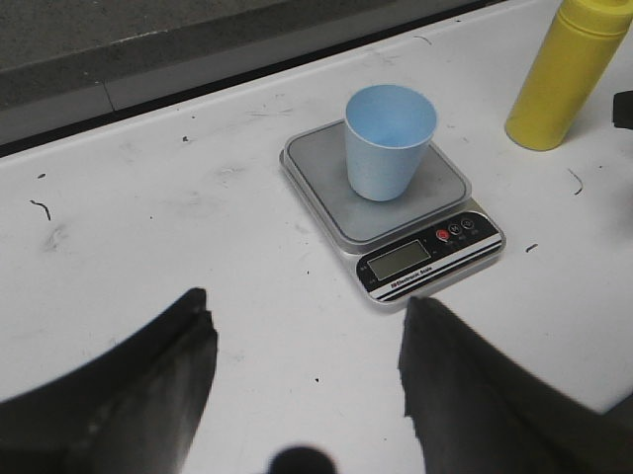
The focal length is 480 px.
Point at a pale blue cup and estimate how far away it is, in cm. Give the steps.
Location: (390, 118)
Endpoints: (391, 85), (391, 198)
Size in pixels = 198 - 85 = 113 px
Real size ≈ 9.8 cm
Distance from the camera = focal length × real size / size in pixels = 480 × 9.8 / 113 = 41.6 cm
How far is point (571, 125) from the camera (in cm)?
56.8
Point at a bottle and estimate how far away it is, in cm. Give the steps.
Location: (587, 30)
Endpoints: (538, 53), (596, 82)
Size in pixels = √((596 - 538)² + (82 - 53)²) = 65 px
Real size ≈ 6.2 cm
Distance from the camera = focal length × real size / size in pixels = 480 × 6.2 / 65 = 45.8 cm
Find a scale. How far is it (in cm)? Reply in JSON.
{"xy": [407, 246], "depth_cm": 43.3}
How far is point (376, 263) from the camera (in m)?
0.422
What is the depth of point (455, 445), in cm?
9.0
